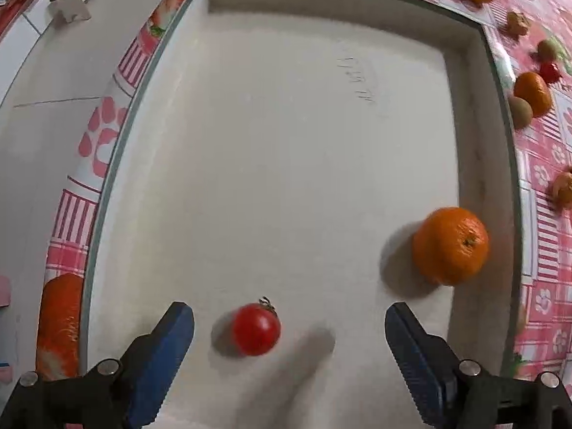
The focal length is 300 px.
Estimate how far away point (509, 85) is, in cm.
18.9
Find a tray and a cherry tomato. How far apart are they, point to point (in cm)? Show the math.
Tray: pixel (476, 146), depth ~ 17.0 cm
Cherry tomato: pixel (256, 328), depth ~ 12.9 cm
Difference in the image plane ~ 17.2 cm
Depth difference = 17.0 - 12.9 = 4.1 cm
Total distance = sqrt(difference in the image plane**2 + depth difference**2) = sqrt(17.2**2 + 4.1**2) = 17.7 cm
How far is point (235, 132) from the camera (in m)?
0.17
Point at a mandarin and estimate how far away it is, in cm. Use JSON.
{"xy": [451, 245], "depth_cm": 12.5}
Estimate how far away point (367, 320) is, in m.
0.15
